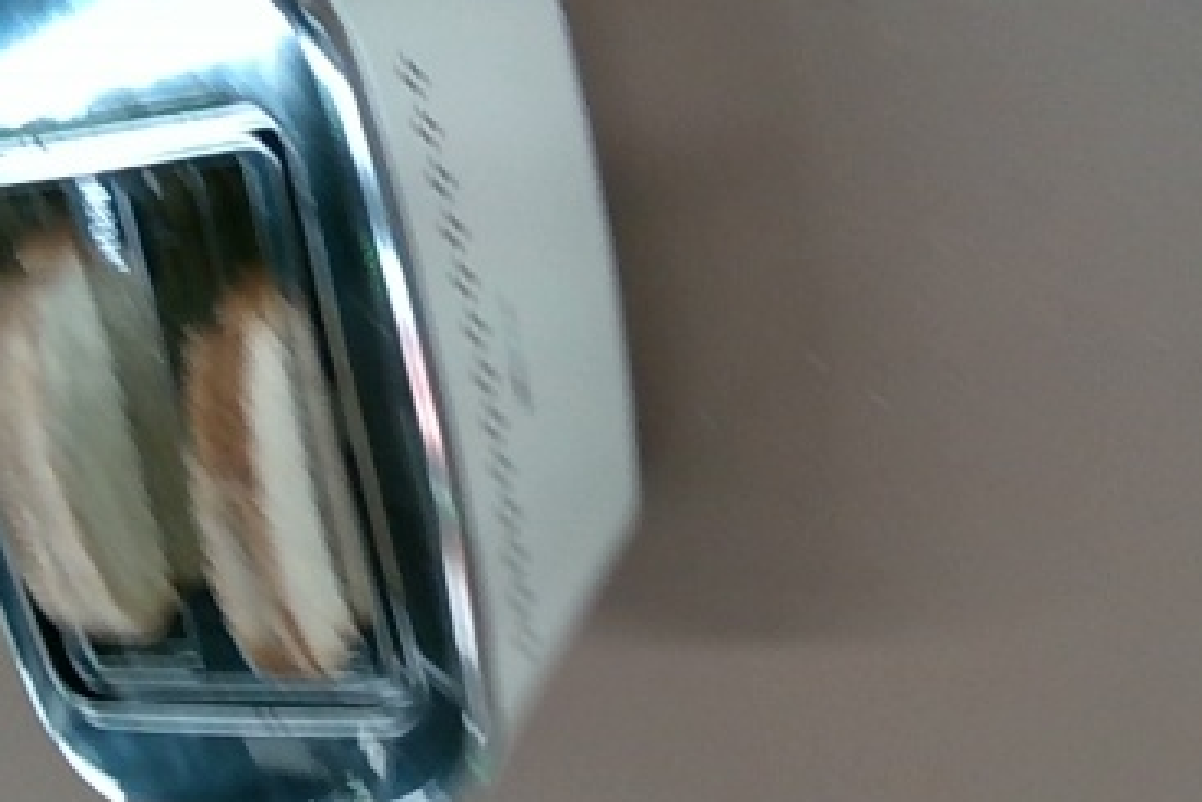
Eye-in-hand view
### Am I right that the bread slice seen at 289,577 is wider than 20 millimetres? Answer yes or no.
yes

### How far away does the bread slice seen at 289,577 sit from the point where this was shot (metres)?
approx. 0.310 metres

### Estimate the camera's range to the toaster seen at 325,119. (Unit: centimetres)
approx. 28.9 centimetres

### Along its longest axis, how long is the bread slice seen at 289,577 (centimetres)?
approx. 10.1 centimetres

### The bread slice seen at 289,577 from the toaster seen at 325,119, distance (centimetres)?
approx. 11.0 centimetres

